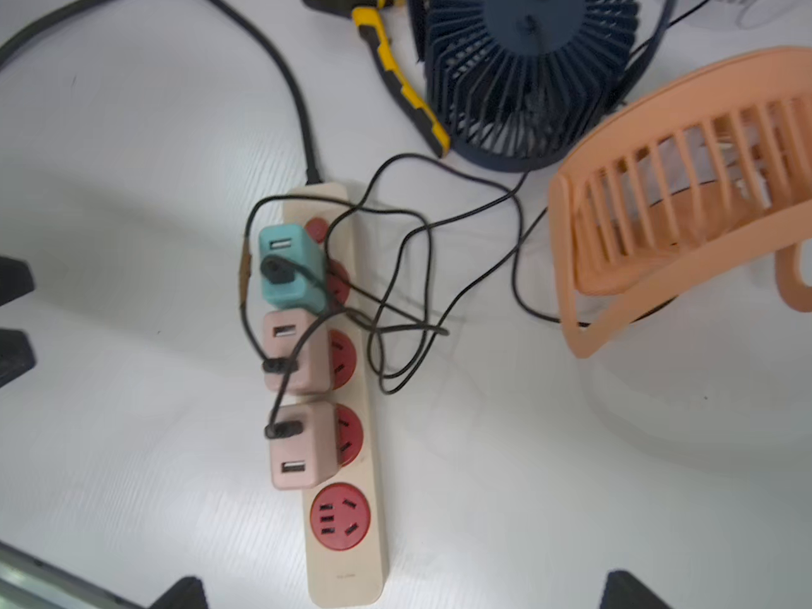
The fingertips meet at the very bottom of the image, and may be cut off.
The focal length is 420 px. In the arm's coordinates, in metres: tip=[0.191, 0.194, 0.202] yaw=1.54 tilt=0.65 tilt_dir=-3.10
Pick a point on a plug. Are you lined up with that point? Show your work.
Plug: at (303, 453)
Going straight down, the gripper lands at: (418, 496)
Gap right in the image ≈ -0.058 m
Gap up in the image ≈ 0.027 m
Image right, in the arm's axes = (cos(yaw), sin(yaw)) = (cos(1.54), sin(1.54)) = (0.031, 1.000)
Image up, in the arm's axes = (-sin(yaw), cos(yaw)) = (-1.000, 0.031)
Move = gap right × image right + gap up × image up = -0.058 × (0.031, 1.000) + 0.027 × (-1.000, 0.031) = (-0.029, -0.057) m
Goal = tip + move = (0.191, 0.194) + (-0.029, -0.057) = (0.162, 0.137) m
Distance to move = √((-0.029)² + (-0.057)²) = 0.064 m
Lined up (within 0.02 m)? 0.064 ≥ 0.02, so no
